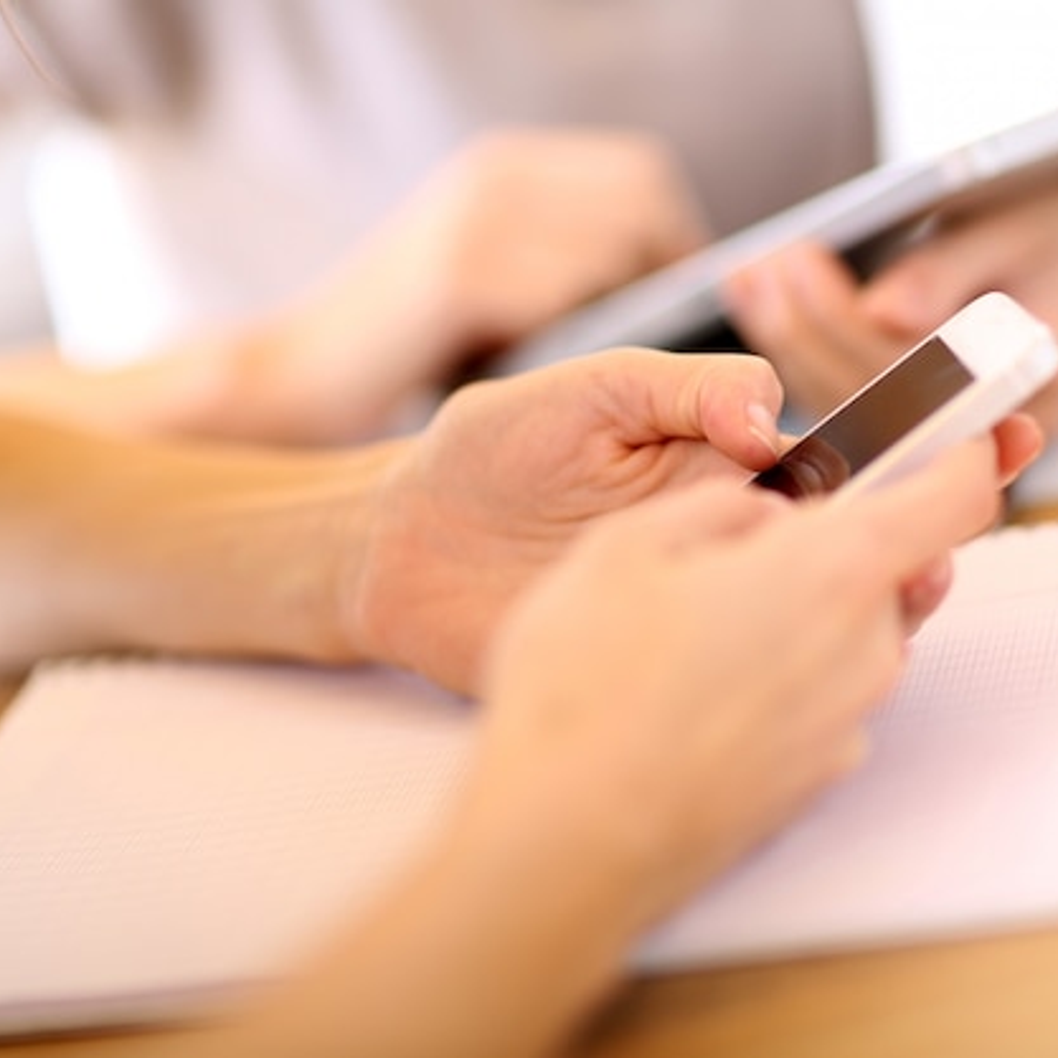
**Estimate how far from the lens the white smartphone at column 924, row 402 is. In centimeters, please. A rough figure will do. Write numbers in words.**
Seventy-one centimetres.

